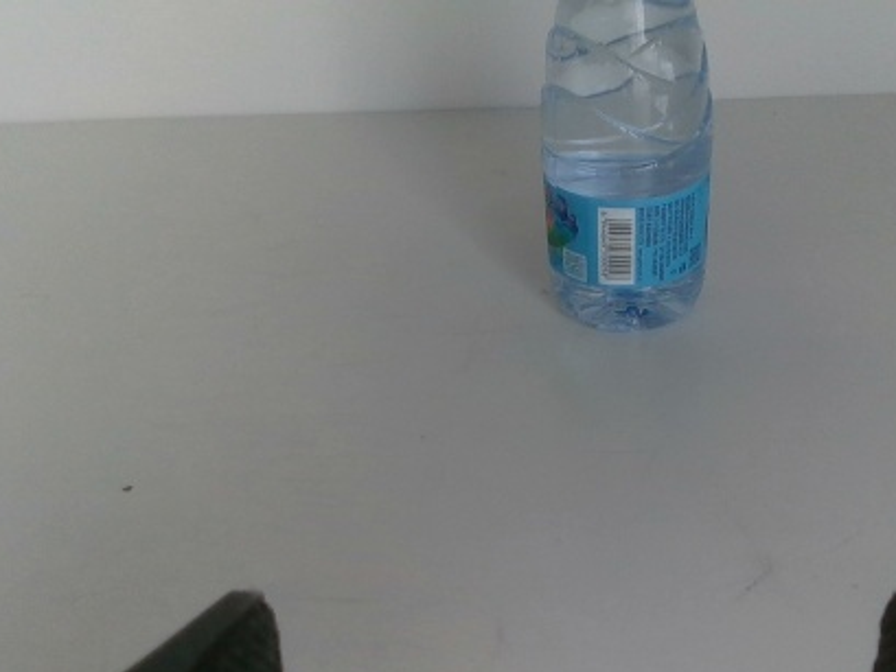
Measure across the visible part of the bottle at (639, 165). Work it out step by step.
Real span ~ 6.4 cm
Endpoints: (542, 165), (710, 165)
Span in pixels = 710 - 542 = 168 px
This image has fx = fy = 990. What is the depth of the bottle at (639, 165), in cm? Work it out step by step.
Distance from the camera = focal length * real span / span in pixels = 990 * 6.4 / 168 = 37.7 cm
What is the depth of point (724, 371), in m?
0.388
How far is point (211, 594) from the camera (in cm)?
30.6
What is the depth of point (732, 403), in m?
0.370
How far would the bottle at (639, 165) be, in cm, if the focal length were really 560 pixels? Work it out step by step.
Distance from the camera = focal length * real span / span in pixels = 560 * 6.4 / 168 = 21.3 cm
